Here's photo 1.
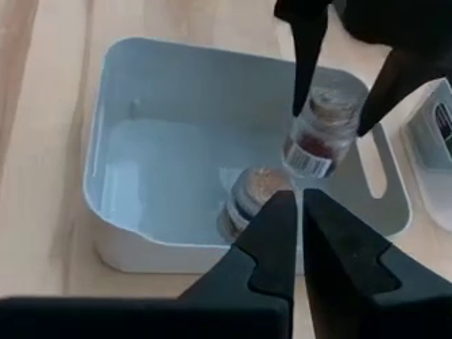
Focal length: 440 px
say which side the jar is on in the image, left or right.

right

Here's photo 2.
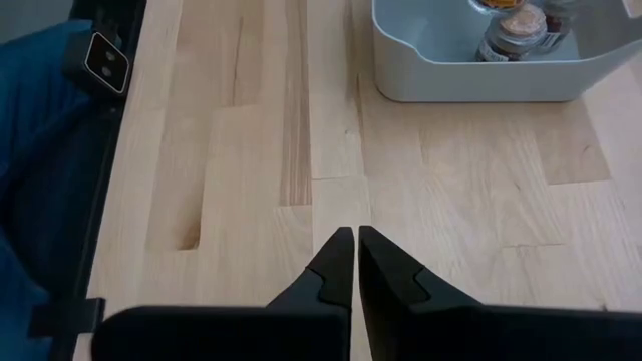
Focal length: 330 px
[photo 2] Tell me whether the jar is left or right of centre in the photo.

right

